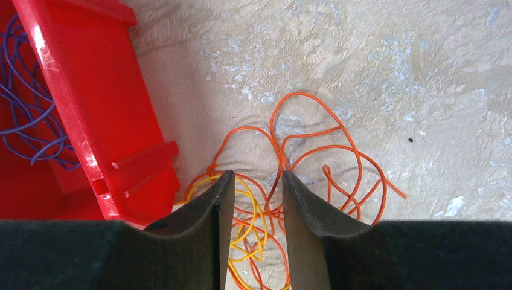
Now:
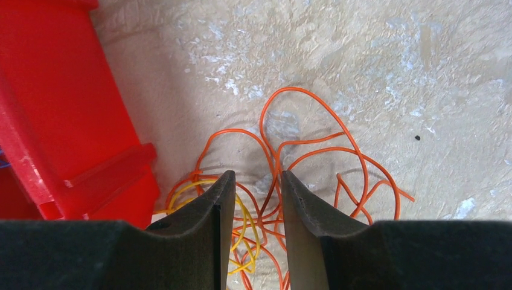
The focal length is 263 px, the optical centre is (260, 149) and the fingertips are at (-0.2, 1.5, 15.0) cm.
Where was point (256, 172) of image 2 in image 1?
[266, 169]
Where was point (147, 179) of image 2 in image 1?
[169, 174]
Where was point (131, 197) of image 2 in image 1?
[158, 186]
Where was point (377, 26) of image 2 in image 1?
[373, 43]
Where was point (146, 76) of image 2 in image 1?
[173, 82]
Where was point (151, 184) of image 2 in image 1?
[172, 178]
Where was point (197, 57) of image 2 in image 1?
[217, 66]
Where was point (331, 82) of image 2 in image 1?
[333, 90]
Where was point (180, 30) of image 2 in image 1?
[204, 44]
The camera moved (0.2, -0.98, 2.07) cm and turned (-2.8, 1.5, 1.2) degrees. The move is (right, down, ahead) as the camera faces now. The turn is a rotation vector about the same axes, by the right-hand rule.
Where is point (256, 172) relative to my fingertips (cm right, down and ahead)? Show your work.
Same point in image 1: (266, 169)
Lens distortion: small
With the camera's turn undone = (266, 169) rotated by (2.8, -1.5, -1.2) degrees = (259, 156)
Shift in y = 156 - 172 = -16 px
Pixels from centre = 156 - 149 = 7 px
Depth = (focal length × move down - pixels from centre × move ahead) / shift = (263 × (-0.98) - 7 × 2.07) / (-16) = (-257.74 - 14.49) / (-16) = -272.23 / (-16) = 17.0 cm
Right of the camera = (x - centre x) × depth / focal length = (256 - 260) × 17.0 / 263 = -0.3 cm
Down from the camera = (y - centre y) × depth / focal length = (172 - 149) × 17.0 / 263 = 1.5 cm
From the fingertips = (right, down, depth) - fingertips = (-0.3, 1.5, 17.0) - (-0.2, 1.5, 15.0) = (-0.1, 0.0, 2.0) cm
Would the fingertips close on that exact spot? maybe
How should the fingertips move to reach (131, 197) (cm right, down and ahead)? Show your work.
Same point in image 1: (158, 186)
Lens distortion: small
With the camera's turn undone = (158, 186) rotated by (2.8, -1.5, -1.2) degrees = (151, 175)
Shift in y = 175 - 197 = -22 px
Pixels from centre = 175 - 149 = 26 px
Depth = (focal length × move down - pixels from centre × move ahead) / shift = (263 × (-0.98) - 26 × 2.07) / (-22) = (-257.74 - 53.82) / (-22) = -311.56 / (-22) = 14.2 cm
Right of the camera = (x - centre x) × depth / focal length = (131 - 260) × 14.2 / 263 = -7.0 cm
Down from the camera = (y - centre y) × depth / focal length = (197 - 149) × 14.2 / 263 = 2.6 cm
From the fingertips = (right, down, depth) - fingertips = (-7.0, 2.6, 14.2) - (-0.2, 1.5, 15.0) = (-6.8, 1.1, -0.8) cm
Would the fingertips close on that exact spot? no
